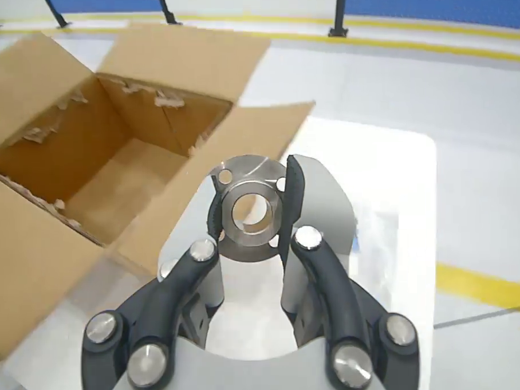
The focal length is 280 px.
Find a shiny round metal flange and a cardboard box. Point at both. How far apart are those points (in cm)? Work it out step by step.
Shiny round metal flange: pixel (248, 174), depth ≈ 12.9 cm
Cardboard box: pixel (88, 164), depth ≈ 52.4 cm
Offset in the image plane ≈ 32.2 cm
Depth offset = 52.4 - 12.9 = 39.5 cm
Total distance = √(offset in the image plane² + depth offset²) = √(32.2² + 39.5²) = 51.0 cm
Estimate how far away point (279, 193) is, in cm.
12.7
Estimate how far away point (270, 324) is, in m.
0.343
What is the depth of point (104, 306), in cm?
38.5
